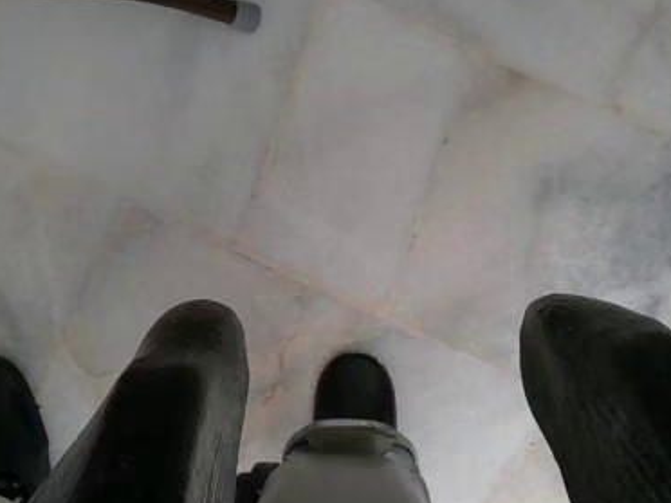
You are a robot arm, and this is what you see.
> the depth at the tiled floor near (x=489, y=119)?
I'd estimate 66.1 centimetres.
> How far back from the lens is the point at (x=457, y=413)?
The point at (x=457, y=413) sits about 64.3 centimetres away.
> If you measured straight from the tiled floor near (x=489, y=119) to the point at (x=334, y=410) with a ruler, what would you get?
Approximately 29.2 centimetres.
> what depth is the point at (x=533, y=45) at
Maybe 66.5 centimetres.
> If I'm looking through this camera, how far away is the point at (x=386, y=40)?
Approximately 66.8 centimetres.
> is the camera less than 40 centimetres away from the point at (x=123, y=249)
Return a boolean.
False
> Distance between the point at (x=123, y=249) and the point at (x=484, y=175) please
They're about 33.4 centimetres apart.
